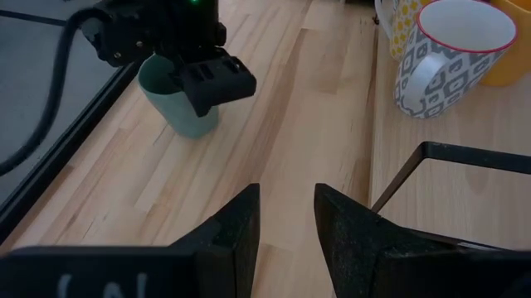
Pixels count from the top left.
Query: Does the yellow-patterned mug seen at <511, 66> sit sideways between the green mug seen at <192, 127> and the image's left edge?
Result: no
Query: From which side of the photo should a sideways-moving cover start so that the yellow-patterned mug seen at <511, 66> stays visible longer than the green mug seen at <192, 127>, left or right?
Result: left
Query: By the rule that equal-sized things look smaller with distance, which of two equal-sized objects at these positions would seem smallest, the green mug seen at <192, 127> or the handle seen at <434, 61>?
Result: the green mug
